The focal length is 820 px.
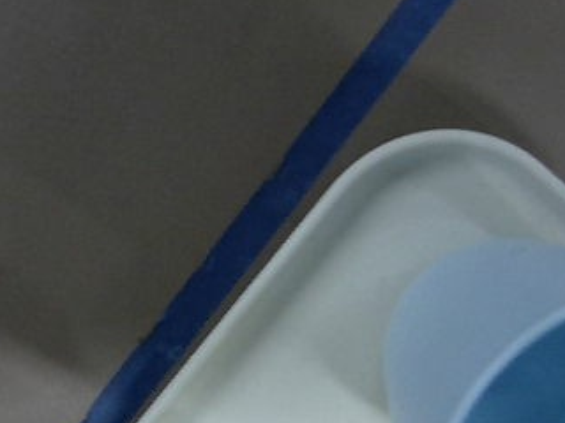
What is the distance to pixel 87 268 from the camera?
18.9 cm

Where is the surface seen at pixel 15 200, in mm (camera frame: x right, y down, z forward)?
(-61, -3, 185)

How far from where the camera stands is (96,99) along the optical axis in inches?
7.22

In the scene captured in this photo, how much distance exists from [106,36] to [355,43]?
0.056 meters

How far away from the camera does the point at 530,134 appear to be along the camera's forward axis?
0.194 meters

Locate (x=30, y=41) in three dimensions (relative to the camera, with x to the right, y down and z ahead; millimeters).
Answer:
(-56, -38, 180)

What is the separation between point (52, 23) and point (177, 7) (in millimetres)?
28

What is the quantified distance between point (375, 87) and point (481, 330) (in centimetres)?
6.0

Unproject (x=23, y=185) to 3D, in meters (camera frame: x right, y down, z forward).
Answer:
(-0.058, -0.006, 0.185)

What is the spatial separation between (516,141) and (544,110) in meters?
0.010

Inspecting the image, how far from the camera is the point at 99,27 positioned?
0.181 meters

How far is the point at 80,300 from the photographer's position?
0.623 ft

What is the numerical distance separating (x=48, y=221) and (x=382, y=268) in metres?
0.077

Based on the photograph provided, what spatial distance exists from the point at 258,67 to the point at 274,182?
2.7cm

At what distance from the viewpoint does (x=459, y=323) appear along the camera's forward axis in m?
0.181

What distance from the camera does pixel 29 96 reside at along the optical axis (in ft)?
0.597

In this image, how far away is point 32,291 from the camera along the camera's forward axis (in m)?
0.189

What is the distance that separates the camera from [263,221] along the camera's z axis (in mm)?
190
